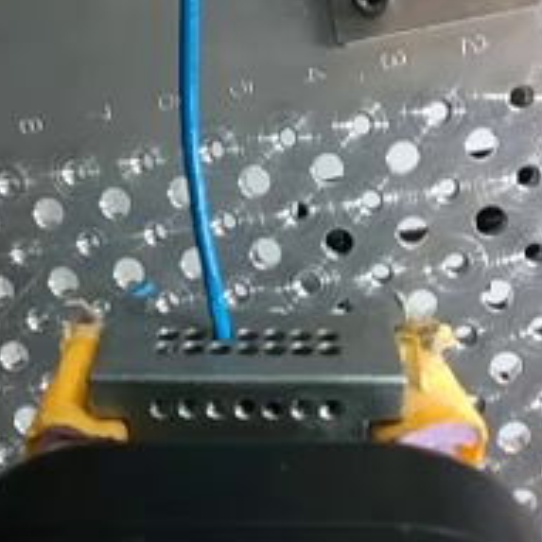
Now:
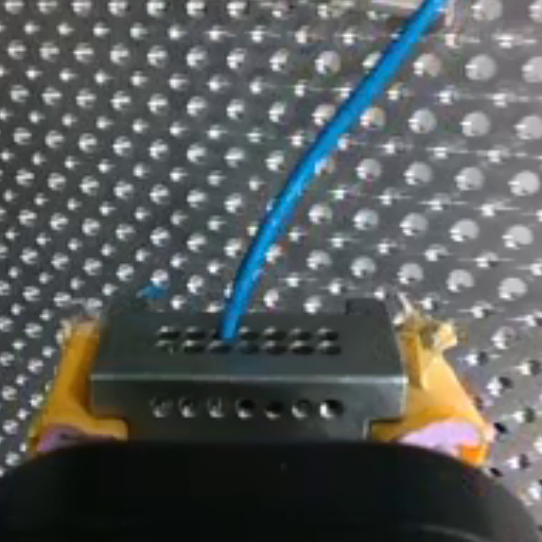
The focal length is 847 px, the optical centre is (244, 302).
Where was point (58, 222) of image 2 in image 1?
out of view
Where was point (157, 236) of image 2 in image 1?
out of view
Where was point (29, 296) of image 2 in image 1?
out of view
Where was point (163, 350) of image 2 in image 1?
on the gripper
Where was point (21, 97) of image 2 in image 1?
out of view
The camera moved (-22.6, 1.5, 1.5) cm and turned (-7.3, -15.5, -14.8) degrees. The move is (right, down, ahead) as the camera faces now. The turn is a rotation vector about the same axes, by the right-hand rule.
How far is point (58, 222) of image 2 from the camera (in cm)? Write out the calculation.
Match in image 1: out of view, so can't triangulate
Depth by eye ~ 42.7 cm
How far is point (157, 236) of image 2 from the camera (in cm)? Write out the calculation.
Match in image 1: out of view, so can't triangulate
Depth by eye ~ 40.1 cm
